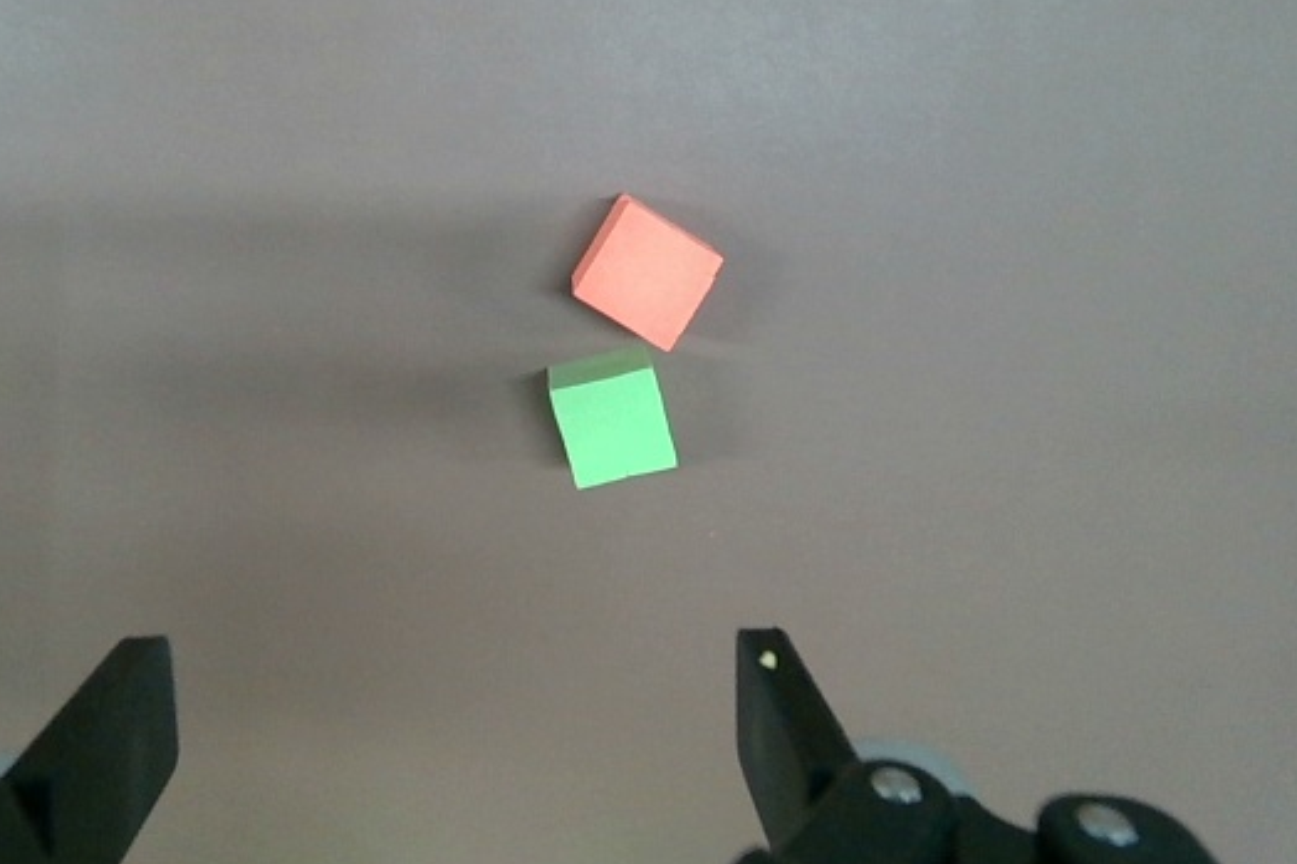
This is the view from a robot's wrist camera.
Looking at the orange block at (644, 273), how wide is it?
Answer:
I'd say 2.6in.
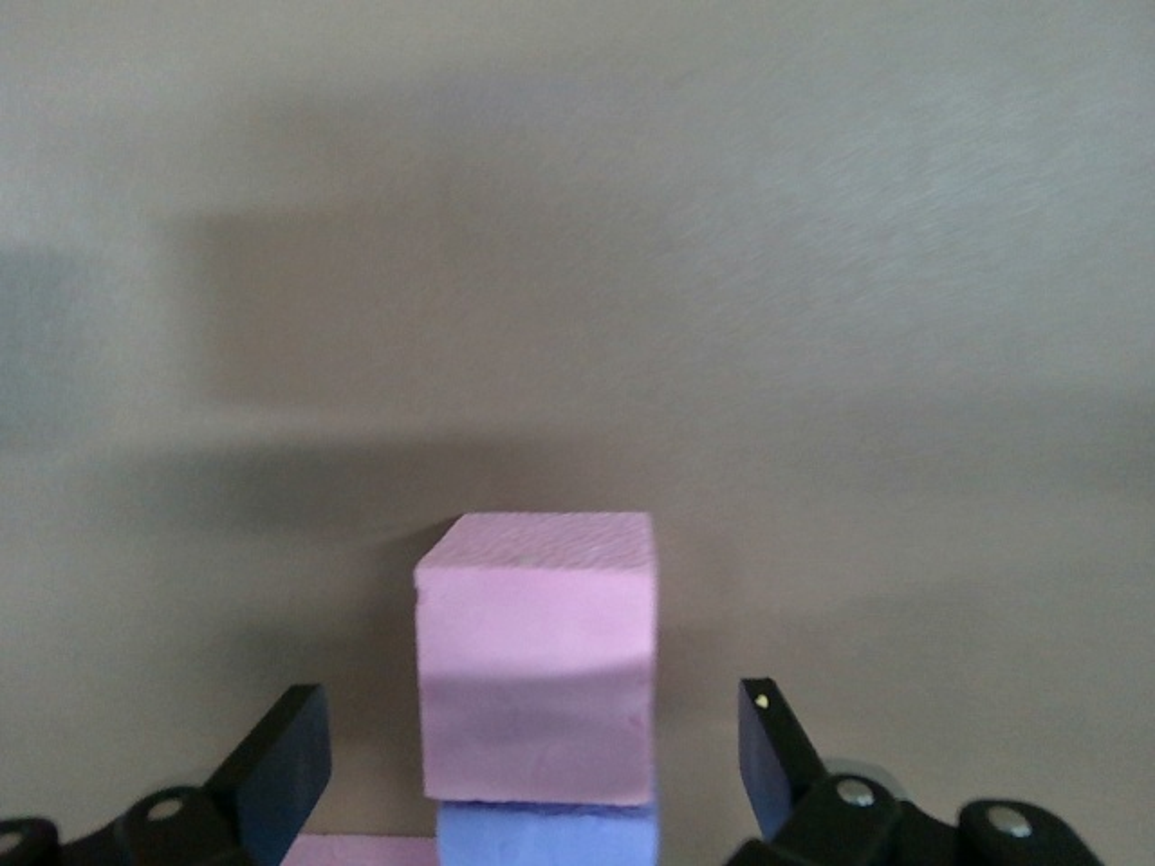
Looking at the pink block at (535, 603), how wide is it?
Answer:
I'd say 2.1in.
